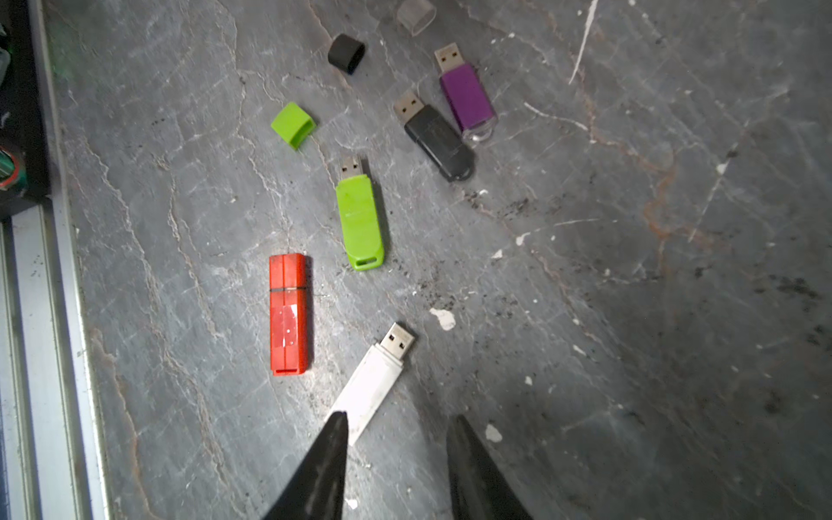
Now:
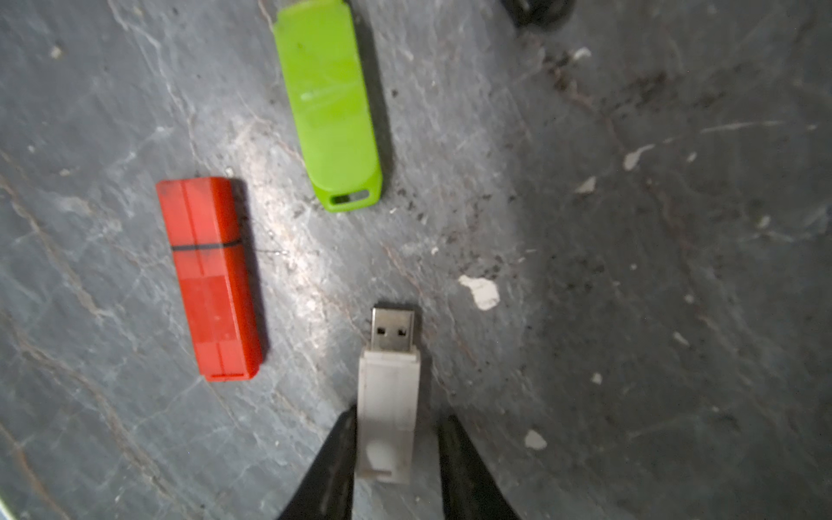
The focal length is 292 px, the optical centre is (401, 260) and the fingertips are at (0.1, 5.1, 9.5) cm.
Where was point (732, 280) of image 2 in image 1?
[600, 309]
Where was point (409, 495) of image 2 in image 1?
[402, 485]
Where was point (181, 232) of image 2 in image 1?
[277, 281]
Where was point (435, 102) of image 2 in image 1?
[412, 216]
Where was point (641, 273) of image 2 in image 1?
[540, 305]
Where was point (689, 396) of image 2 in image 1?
[597, 395]
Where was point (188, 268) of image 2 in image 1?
[277, 300]
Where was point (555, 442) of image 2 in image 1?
[508, 436]
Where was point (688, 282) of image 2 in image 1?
[572, 310]
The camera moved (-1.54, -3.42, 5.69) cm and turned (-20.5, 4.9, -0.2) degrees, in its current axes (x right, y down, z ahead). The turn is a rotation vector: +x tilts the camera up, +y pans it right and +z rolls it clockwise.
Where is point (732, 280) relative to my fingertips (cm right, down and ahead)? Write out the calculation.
Same point in image 1: (600, 309)
Lens distortion: small
Without the rotation = (600, 309) rotated by (20.5, -4.9, 0.2) degrees = (566, 204)
Parallax in x = 566 - 732 = -166 px
Pixels from centre = 566 - 401 = 165 px
Depth = (focal length × move right - pixels from centre × move ahead) / parallax = (292 × (-1.54) - 165 × 5.69) / (-166) = (-449.68 - 938.85) / (-166) = -1388.53 / (-166) = 8.4 cm
Right of the camera = (x - centre x) × depth / focal length = (732 - 401) × 8.4 / 292 = 9.5 cm
Down from the camera = (y - centre y) × depth / focal length = (280 - 260) × 8.4 / 292 = 0.6 cm
From the fingertips = (right, down, depth) - fingertips = (9.5, 0.6, 8.4) - (0.1, 5.1, 9.5) = (9.4, -4.5, -1.1) cm
Would closing now pinch that exact spot? no
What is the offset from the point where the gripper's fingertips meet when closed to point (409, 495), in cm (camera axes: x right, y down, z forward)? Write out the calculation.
Same point in image 1: (402, 485)
Lens distortion: small
Without the rotation = (402, 485) rotated by (20.5, -4.9, 0.2) degrees = (378, 350)
Parallax in y = 350 - 495 = -145 px
Pixels from centre = 350 - 260 = 90 px
Depth = (focal length × move down - pixels from centre × move ahead) / parallax = (292 × (-3.42) - 90 × 5.69) / (-145) = (-998.64 - 512.1) / (-145) = -1510.74 / (-145) = 10.4 cm
Right of the camera ≈ 0.3 cm
Down from the camera ≈ 7.8 cm
From the fingertips = (right, down, depth) - fingertips = (0.3, 7.8, 10.4) - (0.1, 5.1, 9.5) = (0.2, 2.7, 0.9) cm
Would closing now pinch that exact spot? no
